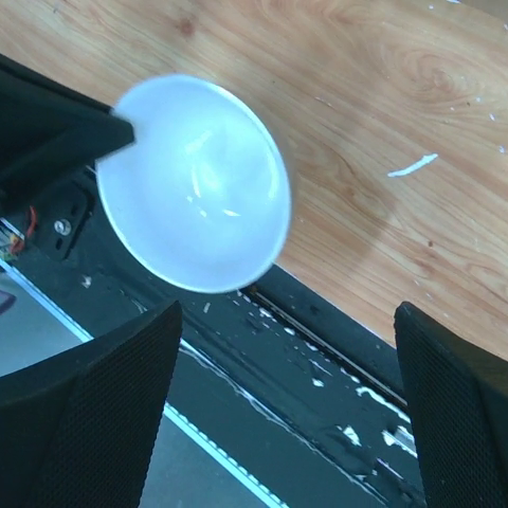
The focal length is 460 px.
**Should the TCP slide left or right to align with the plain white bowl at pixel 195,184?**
left

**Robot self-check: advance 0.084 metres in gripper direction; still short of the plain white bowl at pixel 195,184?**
yes

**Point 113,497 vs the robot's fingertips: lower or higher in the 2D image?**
lower

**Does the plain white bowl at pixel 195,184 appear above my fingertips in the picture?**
yes

